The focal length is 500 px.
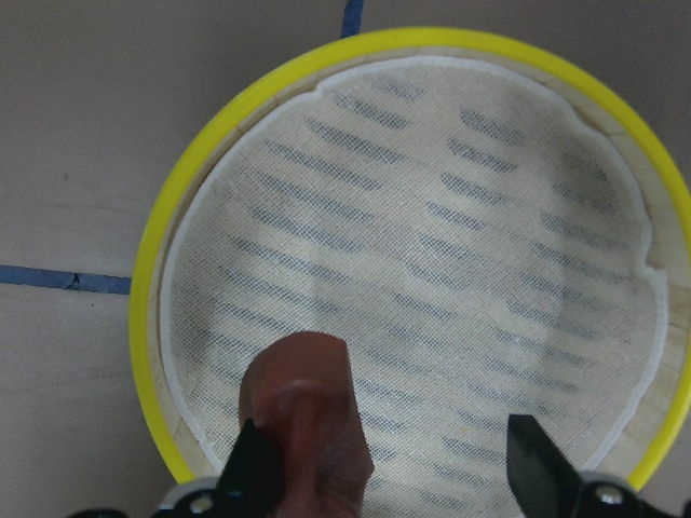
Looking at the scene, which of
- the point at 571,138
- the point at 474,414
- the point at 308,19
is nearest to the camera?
the point at 571,138

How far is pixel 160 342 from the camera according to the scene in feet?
0.629

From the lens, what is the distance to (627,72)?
30.4 cm

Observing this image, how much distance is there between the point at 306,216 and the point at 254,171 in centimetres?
2.7

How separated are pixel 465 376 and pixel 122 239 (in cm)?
20.1

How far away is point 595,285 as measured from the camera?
8.83 inches

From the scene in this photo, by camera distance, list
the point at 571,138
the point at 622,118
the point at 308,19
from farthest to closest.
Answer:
the point at 308,19, the point at 571,138, the point at 622,118

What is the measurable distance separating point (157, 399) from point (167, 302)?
37 millimetres

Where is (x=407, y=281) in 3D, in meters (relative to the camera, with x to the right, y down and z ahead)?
(0.026, 0.009, 0.216)

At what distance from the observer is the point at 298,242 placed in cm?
20.7

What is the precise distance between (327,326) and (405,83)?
0.343 ft

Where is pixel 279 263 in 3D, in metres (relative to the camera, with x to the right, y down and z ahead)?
(-0.029, 0.001, 0.207)

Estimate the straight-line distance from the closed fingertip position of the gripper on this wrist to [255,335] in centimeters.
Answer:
7.7

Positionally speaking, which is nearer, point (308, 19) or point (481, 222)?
point (481, 222)

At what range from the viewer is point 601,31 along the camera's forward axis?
298 millimetres

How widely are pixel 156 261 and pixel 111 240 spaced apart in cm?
13.0

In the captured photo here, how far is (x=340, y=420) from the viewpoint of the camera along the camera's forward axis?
141 mm

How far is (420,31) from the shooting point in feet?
0.563

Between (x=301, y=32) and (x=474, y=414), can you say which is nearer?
(x=474, y=414)

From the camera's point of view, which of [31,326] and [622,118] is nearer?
[622,118]

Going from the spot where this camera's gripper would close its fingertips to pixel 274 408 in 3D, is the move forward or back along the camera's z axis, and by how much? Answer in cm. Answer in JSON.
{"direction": "back", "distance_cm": 2.4}

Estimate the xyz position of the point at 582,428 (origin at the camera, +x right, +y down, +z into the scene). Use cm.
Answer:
(10.8, 7.8, 23.1)

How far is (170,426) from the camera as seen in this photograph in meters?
0.181

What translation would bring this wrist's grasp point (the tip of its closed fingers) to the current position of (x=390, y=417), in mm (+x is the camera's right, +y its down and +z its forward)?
(6, 13, 65)

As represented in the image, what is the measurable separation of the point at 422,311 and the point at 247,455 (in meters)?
0.111

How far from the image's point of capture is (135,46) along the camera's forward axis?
0.886 ft

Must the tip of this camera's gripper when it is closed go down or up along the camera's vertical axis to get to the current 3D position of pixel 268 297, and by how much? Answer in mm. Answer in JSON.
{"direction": "up", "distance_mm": 42}
